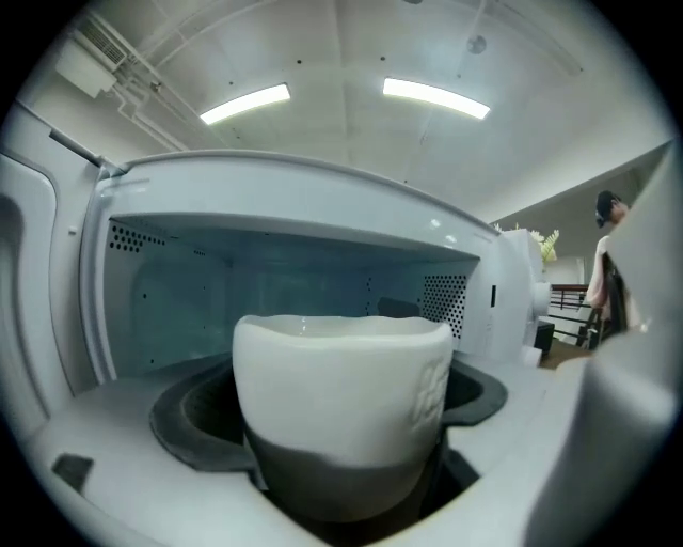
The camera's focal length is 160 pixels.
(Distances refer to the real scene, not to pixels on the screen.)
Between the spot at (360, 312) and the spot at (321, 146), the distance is 379.3 centimeters.
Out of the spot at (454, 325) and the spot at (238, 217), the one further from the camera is the spot at (454, 325).
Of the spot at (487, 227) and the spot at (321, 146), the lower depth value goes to the spot at (487, 227).
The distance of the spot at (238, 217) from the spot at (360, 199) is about 6.3 centimeters.
